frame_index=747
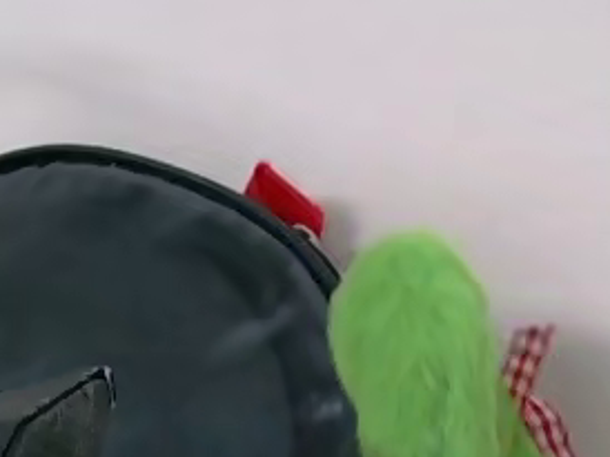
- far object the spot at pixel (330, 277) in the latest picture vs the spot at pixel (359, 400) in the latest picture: the spot at pixel (330, 277) in the latest picture
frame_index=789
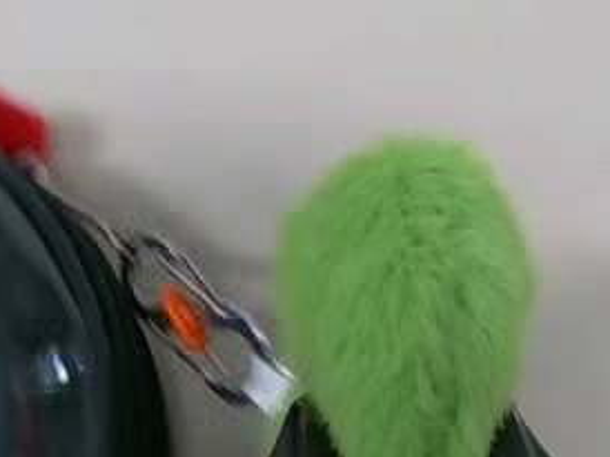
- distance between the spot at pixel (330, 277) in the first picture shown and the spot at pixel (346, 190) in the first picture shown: 5 cm
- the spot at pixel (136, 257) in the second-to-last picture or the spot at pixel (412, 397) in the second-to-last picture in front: the spot at pixel (412, 397) in the second-to-last picture
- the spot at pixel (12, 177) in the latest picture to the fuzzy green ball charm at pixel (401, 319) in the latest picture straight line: 9 cm
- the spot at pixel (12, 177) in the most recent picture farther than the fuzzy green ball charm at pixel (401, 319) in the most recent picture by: 7 cm
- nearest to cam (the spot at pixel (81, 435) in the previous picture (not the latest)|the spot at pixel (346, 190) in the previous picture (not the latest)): the spot at pixel (81, 435) in the previous picture (not the latest)
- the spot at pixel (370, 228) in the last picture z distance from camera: 8 cm
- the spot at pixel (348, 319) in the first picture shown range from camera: 14 cm
